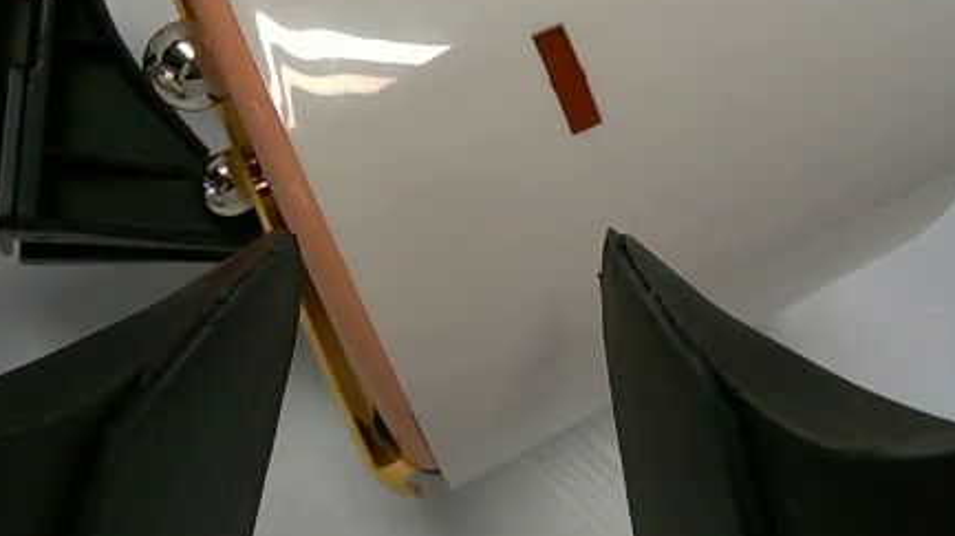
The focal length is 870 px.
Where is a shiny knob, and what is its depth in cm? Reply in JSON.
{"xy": [173, 69], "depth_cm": 21.0}
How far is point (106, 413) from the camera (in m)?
0.08
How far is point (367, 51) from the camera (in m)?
0.17
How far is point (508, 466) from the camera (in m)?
0.37
